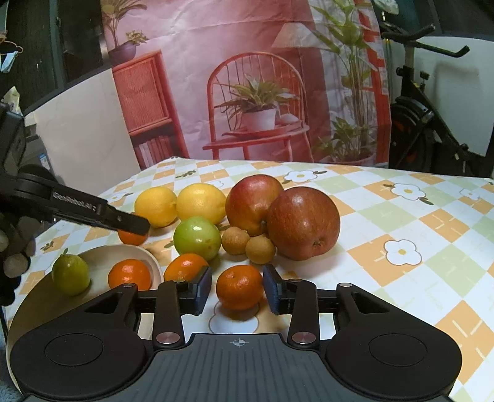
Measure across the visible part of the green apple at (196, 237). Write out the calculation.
True size ~ 4.7 cm
Edge pixels: (174, 232), (221, 243)
Size in pixels = sqrt((221 - 174)**2 + (243 - 232)**2) = 48 px
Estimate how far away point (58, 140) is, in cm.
97.3
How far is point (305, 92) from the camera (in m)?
0.84
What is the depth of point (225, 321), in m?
0.16
